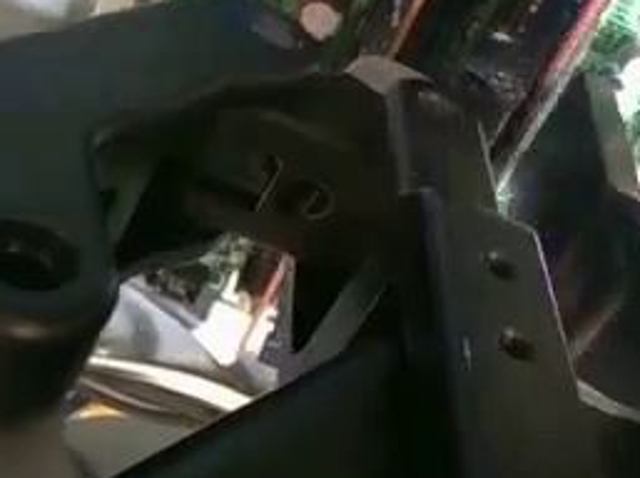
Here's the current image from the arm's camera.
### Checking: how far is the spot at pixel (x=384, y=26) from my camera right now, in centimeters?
Approx. 15.3 cm.

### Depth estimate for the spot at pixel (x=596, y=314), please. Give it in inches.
Approx. 4.6 in.

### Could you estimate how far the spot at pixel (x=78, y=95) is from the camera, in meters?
Approx. 0.091 m.

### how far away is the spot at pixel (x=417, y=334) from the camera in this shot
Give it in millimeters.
Approx. 86 mm.

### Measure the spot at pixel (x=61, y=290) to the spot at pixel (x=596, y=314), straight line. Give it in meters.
Approx. 0.066 m.

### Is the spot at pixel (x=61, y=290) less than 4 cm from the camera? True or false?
False.

